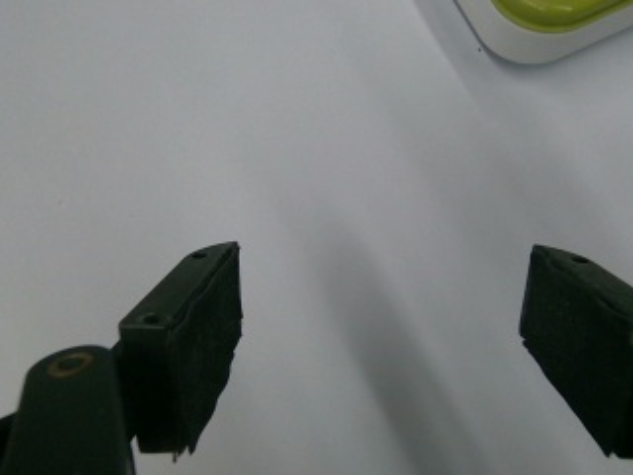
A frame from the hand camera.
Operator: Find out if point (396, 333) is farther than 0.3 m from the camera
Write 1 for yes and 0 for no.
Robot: 0
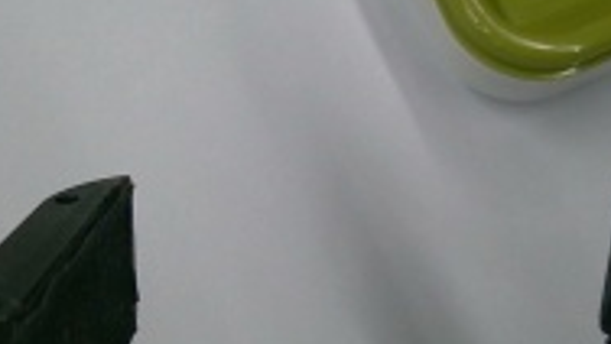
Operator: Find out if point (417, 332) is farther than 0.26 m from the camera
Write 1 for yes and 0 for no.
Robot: 0
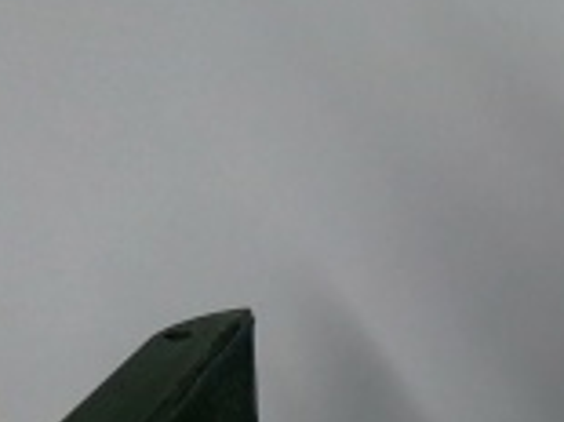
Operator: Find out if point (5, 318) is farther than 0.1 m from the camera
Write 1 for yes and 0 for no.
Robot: 1
